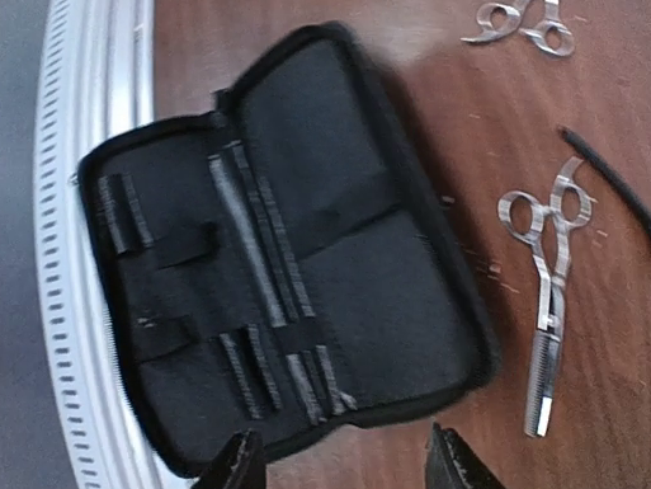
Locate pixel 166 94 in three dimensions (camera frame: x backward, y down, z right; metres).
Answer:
(-0.292, -0.110, -0.119)

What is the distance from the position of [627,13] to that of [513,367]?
0.862 feet

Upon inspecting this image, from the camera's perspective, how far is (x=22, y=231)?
306 mm

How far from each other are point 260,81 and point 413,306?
6.37 inches

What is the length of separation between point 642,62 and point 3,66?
57.9cm

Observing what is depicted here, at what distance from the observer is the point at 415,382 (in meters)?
0.211

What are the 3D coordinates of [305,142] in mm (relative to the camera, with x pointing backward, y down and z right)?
(-236, -57, -11)

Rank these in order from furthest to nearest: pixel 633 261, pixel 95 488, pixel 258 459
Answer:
pixel 95 488 > pixel 633 261 > pixel 258 459

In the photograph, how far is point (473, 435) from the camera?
227 mm

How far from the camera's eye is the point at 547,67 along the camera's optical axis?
0.778ft

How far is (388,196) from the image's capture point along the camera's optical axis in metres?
0.203

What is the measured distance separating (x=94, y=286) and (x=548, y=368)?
309 millimetres

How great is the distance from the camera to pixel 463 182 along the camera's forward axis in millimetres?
243

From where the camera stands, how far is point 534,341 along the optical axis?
225 mm

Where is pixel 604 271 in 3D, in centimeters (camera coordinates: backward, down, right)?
(-22.0, 1.8, 16.6)

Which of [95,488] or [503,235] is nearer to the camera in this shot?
[503,235]

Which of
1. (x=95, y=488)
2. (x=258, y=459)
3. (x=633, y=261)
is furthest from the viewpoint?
(x=95, y=488)

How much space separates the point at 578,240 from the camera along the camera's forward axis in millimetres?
225

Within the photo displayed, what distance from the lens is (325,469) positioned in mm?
243

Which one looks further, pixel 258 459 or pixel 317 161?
pixel 317 161

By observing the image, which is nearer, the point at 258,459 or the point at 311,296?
the point at 258,459

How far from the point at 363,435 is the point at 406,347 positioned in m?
0.070

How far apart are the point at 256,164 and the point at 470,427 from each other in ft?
0.665
